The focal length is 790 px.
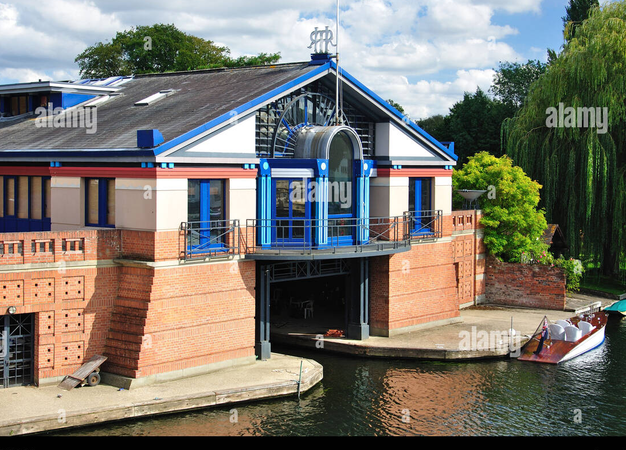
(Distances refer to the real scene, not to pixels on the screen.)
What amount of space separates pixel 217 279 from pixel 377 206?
307 inches

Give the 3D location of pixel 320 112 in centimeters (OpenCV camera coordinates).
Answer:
(23, -363, 2540)

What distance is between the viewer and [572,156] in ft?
116

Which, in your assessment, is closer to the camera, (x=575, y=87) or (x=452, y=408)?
(x=452, y=408)

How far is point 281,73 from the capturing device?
25727mm

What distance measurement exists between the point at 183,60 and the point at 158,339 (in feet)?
146

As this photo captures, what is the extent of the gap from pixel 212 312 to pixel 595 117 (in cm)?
2129

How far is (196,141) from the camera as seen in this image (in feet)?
70.1

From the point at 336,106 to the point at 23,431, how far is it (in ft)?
43.6

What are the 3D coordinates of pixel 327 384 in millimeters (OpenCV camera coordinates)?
(419, 4562, 22685)

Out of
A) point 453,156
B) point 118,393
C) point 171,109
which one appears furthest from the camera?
point 453,156

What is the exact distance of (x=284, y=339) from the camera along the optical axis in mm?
27054

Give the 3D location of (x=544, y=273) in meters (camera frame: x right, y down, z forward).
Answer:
(9.72, 2.02, 33.08)

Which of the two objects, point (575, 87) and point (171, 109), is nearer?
point (171, 109)

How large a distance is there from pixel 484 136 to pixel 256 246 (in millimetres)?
32655

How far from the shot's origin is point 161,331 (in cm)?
2090

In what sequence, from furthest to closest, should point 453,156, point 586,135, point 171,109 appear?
1. point 586,135
2. point 453,156
3. point 171,109

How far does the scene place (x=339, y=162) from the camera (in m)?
24.9

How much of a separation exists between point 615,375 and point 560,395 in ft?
10.6

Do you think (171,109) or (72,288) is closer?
(72,288)

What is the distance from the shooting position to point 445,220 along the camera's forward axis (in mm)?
29595

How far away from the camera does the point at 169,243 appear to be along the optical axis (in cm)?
2101

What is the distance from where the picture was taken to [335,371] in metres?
24.1
